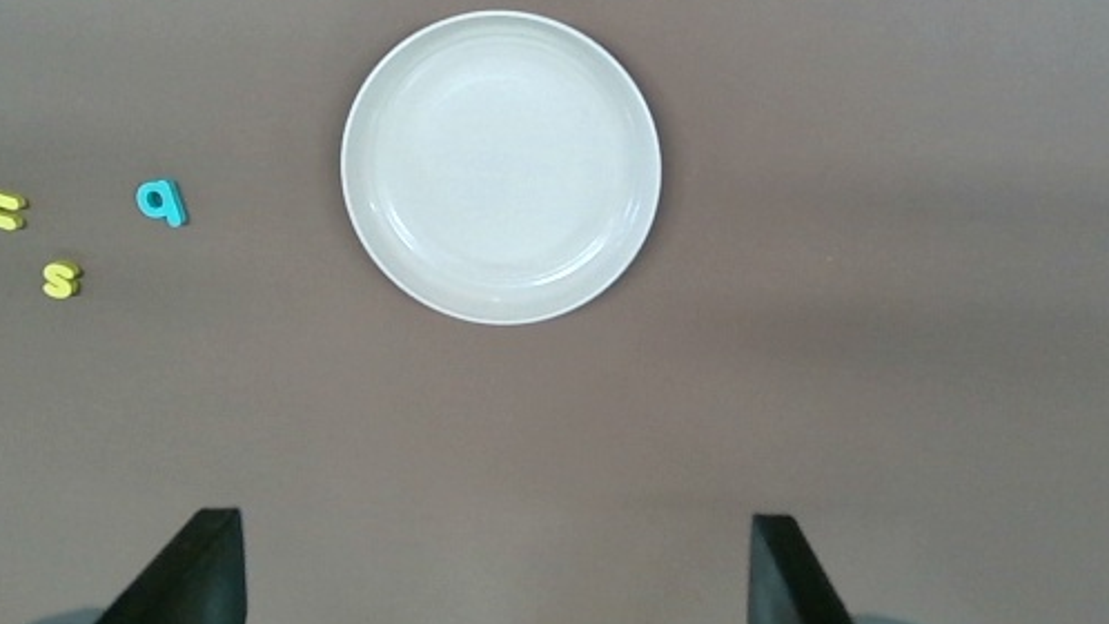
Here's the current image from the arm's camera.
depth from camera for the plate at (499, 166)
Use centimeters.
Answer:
55.4 centimeters.
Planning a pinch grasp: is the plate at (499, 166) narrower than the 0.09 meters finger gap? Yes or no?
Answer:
No.
